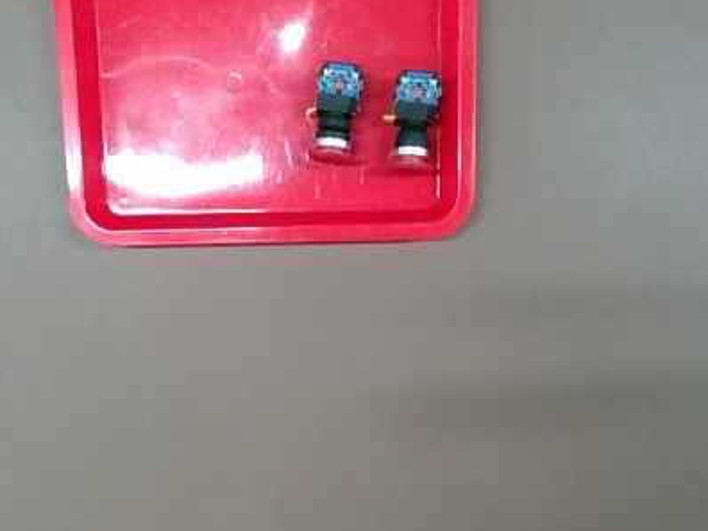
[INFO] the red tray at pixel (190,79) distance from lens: 59.3 centimetres
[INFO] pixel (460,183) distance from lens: 57.9 centimetres
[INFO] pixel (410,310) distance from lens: 61.3 centimetres
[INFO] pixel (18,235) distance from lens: 59.8 centimetres
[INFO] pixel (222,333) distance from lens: 60.9 centimetres
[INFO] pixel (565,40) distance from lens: 60.0 centimetres
